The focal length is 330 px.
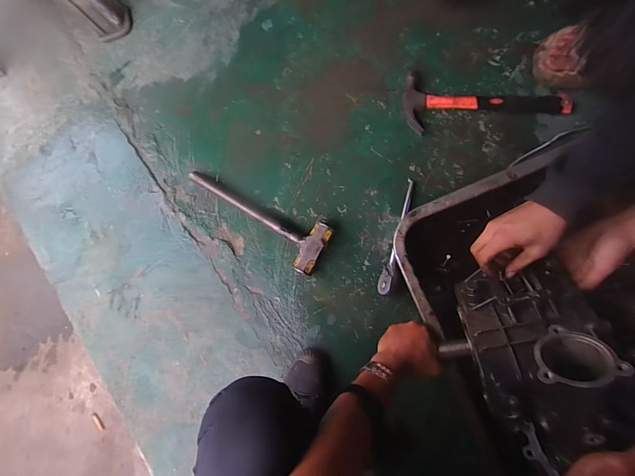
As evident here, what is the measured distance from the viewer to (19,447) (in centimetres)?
89.8

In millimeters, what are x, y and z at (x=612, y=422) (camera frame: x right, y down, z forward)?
(343, 214, 379)

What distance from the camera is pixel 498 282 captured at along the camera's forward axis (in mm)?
519

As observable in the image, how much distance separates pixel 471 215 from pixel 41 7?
3.944 ft

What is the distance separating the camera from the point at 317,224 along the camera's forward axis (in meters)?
0.685

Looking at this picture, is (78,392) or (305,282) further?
(78,392)

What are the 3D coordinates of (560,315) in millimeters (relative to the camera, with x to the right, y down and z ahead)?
(344, 109, 463)

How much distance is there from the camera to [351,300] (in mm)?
699

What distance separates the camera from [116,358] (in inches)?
30.06

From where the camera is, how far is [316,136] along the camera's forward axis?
2.480 feet

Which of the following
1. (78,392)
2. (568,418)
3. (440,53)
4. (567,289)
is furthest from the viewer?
(78,392)

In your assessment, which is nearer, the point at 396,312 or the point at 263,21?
the point at 396,312

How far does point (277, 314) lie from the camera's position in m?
0.721

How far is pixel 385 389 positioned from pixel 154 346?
1.823 feet

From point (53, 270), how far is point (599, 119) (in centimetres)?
118.2

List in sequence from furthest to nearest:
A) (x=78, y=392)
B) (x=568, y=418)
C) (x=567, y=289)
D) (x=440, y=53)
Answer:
(x=78, y=392)
(x=440, y=53)
(x=567, y=289)
(x=568, y=418)

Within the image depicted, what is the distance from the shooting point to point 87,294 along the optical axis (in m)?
0.777

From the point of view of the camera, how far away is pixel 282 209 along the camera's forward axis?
28.79 inches

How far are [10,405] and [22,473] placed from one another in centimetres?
18.7

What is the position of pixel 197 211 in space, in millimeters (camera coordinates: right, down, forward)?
(-280, -63, 764)

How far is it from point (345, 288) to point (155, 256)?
45.0 cm

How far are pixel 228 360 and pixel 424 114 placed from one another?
679mm

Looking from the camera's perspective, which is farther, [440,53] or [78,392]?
[78,392]
